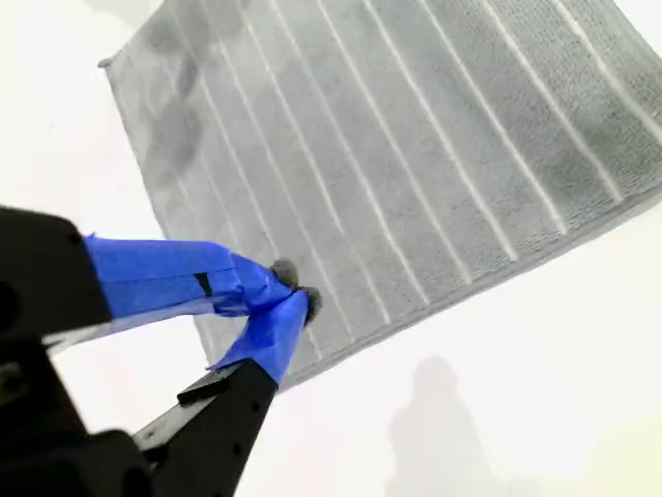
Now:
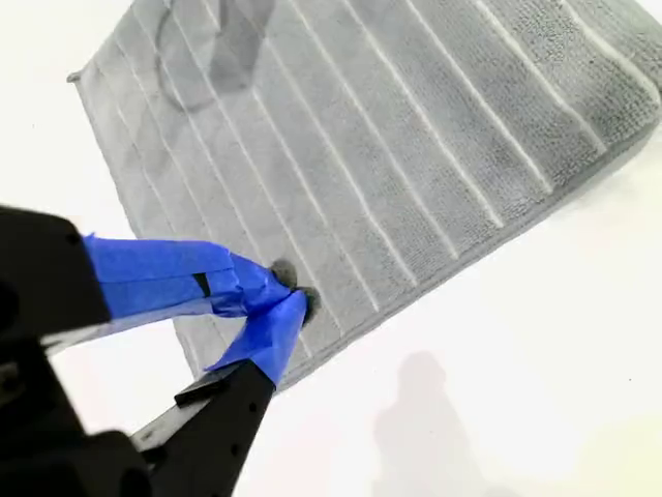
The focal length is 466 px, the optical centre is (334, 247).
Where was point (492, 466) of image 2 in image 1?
[504, 467]
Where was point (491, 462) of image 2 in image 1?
[503, 463]
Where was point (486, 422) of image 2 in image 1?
[498, 425]
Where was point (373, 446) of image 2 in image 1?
[387, 447]
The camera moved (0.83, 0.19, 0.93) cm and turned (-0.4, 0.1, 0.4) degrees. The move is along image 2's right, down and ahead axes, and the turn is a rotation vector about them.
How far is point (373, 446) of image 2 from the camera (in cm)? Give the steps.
Match in image 1: (387, 447)
Lens distortion: small
Corrected for the turn = (387, 447) rotated by (0.4, -0.1, -0.4) degrees = (387, 443)
Shift in x = 387 - 373 = 14 px
Pixels from centre = 387 - 334 = 53 px
Depth = (focal length * move right - pixels from centre * move ahead) / shift = (466 * 0.83 - 53 * 0.93) / 14 = (386.78 - 49.29) / 14 = 337.49 / 14 = 24.1 cm
